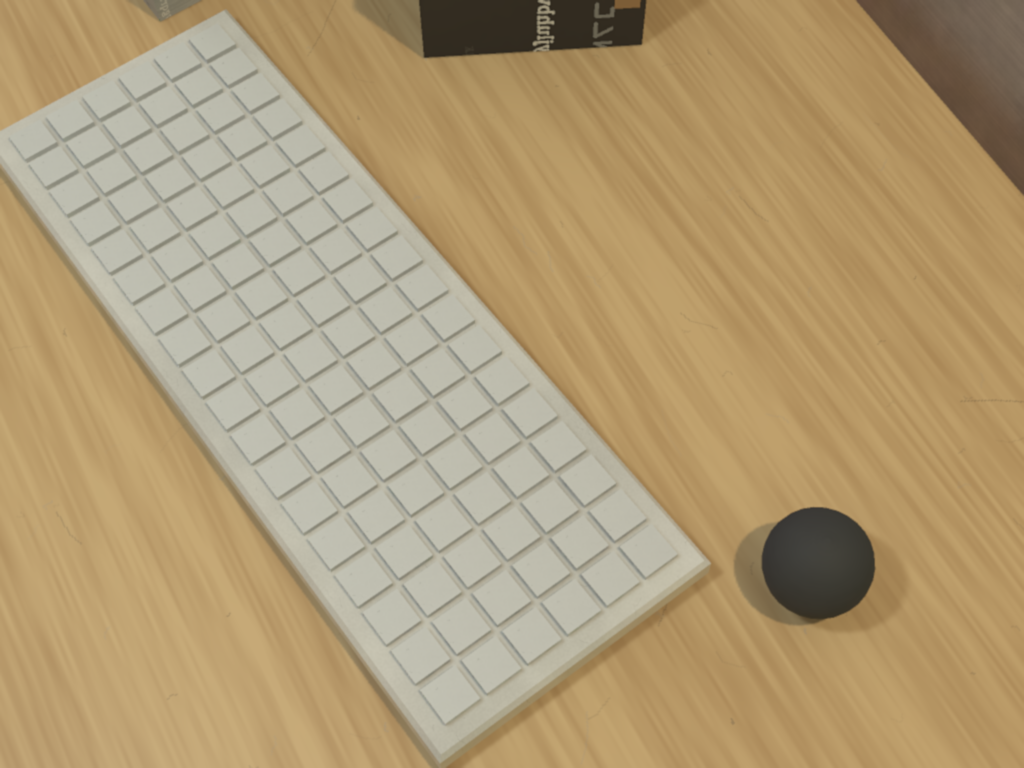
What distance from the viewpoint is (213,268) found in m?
0.66

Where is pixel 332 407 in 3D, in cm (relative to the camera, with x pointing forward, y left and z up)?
(62.3, 7.3, -1.0)

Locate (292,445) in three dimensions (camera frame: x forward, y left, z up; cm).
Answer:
(61.8, 8.9, -2.5)

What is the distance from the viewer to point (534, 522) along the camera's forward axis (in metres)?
0.60

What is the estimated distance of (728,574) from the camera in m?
0.60

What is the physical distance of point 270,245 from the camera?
66.1cm

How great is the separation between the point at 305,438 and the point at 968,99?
821 mm

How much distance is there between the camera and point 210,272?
655mm

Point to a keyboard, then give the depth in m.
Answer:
[348,384], 0.628 m

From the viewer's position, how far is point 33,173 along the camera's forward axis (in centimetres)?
68.5

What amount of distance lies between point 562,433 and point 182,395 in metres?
0.16

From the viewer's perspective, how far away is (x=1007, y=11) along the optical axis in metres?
1.15

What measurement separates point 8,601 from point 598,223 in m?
0.30

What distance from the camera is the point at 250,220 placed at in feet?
2.19

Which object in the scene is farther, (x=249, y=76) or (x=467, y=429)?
(x=249, y=76)

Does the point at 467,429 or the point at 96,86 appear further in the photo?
the point at 96,86

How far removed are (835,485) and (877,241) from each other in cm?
12.4

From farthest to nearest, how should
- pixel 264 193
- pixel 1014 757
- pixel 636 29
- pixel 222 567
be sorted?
pixel 636 29 → pixel 264 193 → pixel 222 567 → pixel 1014 757
